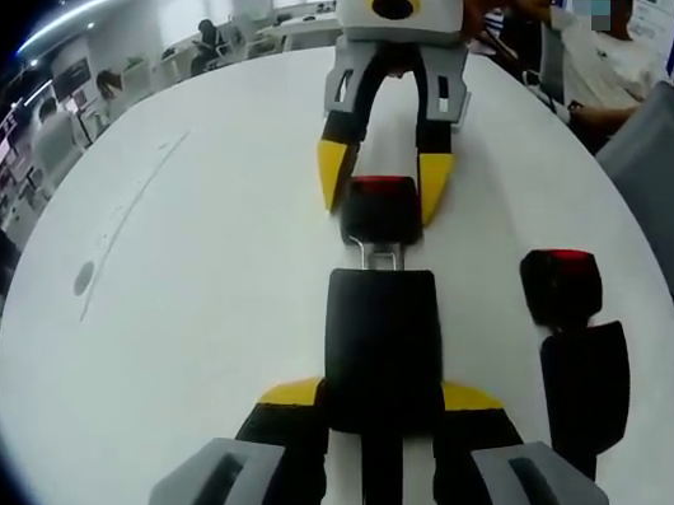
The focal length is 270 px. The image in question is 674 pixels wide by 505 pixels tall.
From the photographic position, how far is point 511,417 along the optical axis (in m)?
0.099

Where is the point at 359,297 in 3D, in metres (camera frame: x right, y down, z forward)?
(0.010, 0.020, 0.121)

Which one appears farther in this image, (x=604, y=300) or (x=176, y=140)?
(x=176, y=140)

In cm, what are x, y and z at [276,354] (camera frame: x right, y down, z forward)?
(-3.4, 5.5, 13.7)

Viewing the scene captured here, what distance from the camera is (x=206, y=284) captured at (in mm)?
168

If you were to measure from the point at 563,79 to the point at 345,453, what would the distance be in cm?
118.7

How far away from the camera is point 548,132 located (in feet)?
0.851

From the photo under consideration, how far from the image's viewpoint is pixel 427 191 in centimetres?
16.6

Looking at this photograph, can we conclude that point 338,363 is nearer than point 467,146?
Yes

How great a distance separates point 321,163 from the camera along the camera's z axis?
0.606 feet

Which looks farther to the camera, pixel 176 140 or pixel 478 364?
pixel 176 140

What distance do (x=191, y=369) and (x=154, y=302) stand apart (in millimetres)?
65

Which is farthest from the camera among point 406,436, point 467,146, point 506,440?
point 467,146

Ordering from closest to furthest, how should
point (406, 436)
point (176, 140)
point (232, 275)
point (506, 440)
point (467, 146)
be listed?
point (506, 440) → point (406, 436) → point (232, 275) → point (467, 146) → point (176, 140)

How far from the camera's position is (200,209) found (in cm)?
21.5

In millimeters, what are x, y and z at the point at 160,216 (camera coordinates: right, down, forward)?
(-170, -34, 218)

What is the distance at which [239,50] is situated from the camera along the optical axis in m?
2.799

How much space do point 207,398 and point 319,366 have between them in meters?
0.069

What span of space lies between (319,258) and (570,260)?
157mm

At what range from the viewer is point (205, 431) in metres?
0.112

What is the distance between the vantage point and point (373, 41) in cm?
15.2

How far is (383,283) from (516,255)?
4.26 inches

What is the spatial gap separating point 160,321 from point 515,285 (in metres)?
0.238
